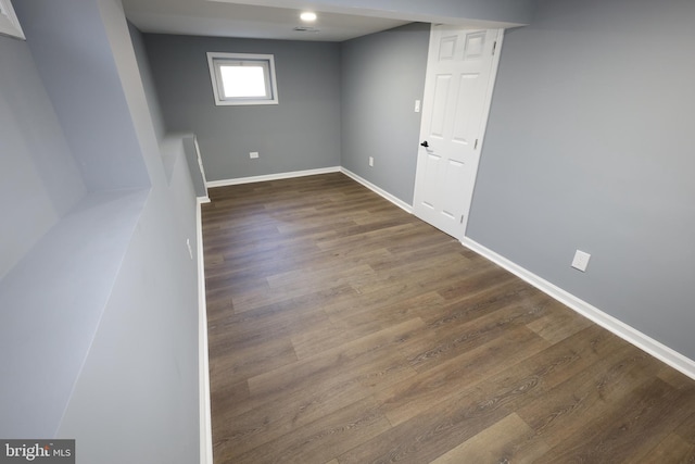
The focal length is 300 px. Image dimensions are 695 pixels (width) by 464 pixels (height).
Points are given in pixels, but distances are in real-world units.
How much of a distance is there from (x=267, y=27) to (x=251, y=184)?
2.28 metres

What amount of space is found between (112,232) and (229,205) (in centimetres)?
339

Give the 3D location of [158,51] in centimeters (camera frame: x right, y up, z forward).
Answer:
(-245, 233, 388)

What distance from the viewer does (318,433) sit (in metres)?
1.46

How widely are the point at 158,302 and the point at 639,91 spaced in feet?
8.75

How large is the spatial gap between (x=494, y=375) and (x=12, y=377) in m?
1.99

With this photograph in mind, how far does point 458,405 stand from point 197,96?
4.78m

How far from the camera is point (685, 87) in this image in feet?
5.18

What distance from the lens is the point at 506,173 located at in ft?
8.53

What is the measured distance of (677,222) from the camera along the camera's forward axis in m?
1.71

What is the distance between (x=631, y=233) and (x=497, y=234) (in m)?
0.98

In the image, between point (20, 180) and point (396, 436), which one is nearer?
point (20, 180)

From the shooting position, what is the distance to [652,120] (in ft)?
5.63

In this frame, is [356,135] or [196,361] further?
[356,135]

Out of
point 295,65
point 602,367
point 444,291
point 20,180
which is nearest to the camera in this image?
point 20,180

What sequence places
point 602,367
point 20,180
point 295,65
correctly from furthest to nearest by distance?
1. point 295,65
2. point 602,367
3. point 20,180

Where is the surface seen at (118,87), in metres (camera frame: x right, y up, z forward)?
(-0.81, 0.51, 1.07)

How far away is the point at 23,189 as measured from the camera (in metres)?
0.77

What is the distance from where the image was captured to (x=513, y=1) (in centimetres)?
202

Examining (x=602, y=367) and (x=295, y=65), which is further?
(x=295, y=65)

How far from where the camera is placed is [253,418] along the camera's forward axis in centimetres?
152

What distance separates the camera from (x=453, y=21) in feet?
6.52

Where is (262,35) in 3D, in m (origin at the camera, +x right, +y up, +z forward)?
(-1.11, 2.57, 3.92)
